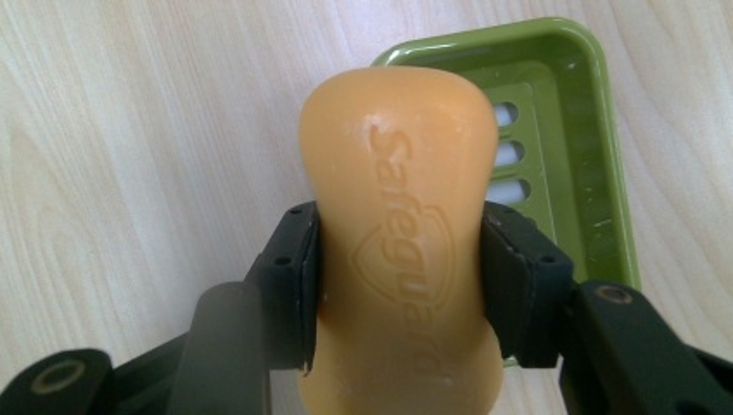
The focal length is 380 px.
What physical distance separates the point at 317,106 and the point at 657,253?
0.606 feet

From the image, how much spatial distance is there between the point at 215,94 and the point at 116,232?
0.080 metres

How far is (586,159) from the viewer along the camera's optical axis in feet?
0.492

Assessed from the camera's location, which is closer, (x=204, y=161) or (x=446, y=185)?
(x=446, y=185)

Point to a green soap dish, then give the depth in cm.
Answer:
(607,173), 14.1 cm

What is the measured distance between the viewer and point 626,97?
17.6 cm

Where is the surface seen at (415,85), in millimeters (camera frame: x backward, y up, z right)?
(-79, 25, 10)

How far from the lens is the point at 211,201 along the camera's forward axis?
17.5 cm

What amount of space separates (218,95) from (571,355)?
0.168 meters

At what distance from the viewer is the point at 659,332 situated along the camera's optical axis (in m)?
0.057

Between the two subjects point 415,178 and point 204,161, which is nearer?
point 415,178

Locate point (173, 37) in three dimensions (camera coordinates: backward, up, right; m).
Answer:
(-0.172, 0.078, -0.089)

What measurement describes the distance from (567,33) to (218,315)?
0.492ft

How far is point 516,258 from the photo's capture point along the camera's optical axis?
0.073 meters

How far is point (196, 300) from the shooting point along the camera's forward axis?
0.176 m

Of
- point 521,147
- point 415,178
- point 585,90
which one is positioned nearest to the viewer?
point 415,178

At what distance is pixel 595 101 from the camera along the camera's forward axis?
14.0 centimetres

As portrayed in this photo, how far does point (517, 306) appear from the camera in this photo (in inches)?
2.87
